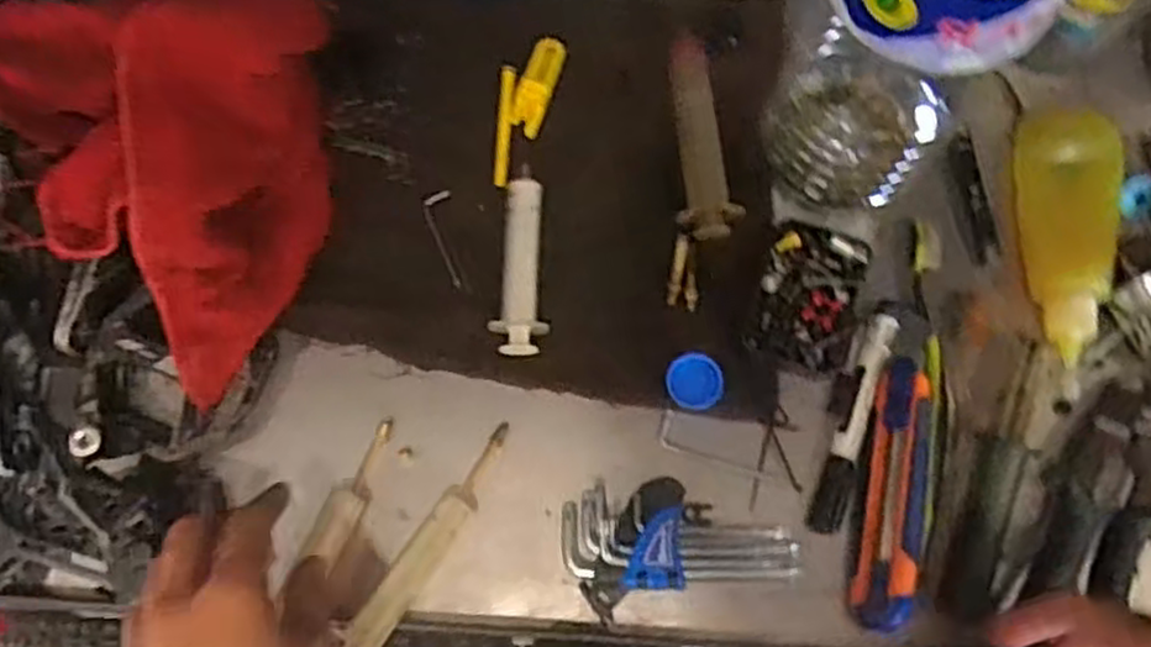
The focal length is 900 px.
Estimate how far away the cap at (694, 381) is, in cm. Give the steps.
Edge pixels: (664, 382), (725, 382)
Physical size across the line of sight ≈ 3.6 cm
Size in pixels = 725 − 664 = 61 px
Distance from the camera = focal length × physical size ÷ size in pixels = 900 × 3.6 ÷ 61 = 53.1 cm
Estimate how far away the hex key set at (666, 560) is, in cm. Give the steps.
Edge pixels: (579, 587), (790, 533)
Physical size across the line of sight ≈ 12.2 cm
Size in pixels = √((790 − 579)² + (587 − 533)²) = 218 px
Distance from the camera = focal length × physical size ÷ size in pixels = 900 × 12.2 ÷ 218 = 50.4 cm
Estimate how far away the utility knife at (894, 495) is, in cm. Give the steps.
Edge pixels: (915, 362), (877, 630)
Physical size across the line of sight ≈ 15.0 cm
Size in pixels = √((915 − 877)² + (630 − 362)²) = 271 px
Distance from the camera = focal length × physical size ÷ size in pixels = 900 × 15.0 ÷ 271 = 49.8 cm
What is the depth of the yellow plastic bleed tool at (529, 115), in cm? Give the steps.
Edge pixels: (554, 37), (497, 187)
Physical size across the line of sight ≈ 10.4 cm
Size in pixels = √((554 − 497)² + (187 − 37)²) = 160 px
Distance from the camera = focal length × physical size ÷ size in pixels = 900 × 10.4 ÷ 160 = 58.5 cm
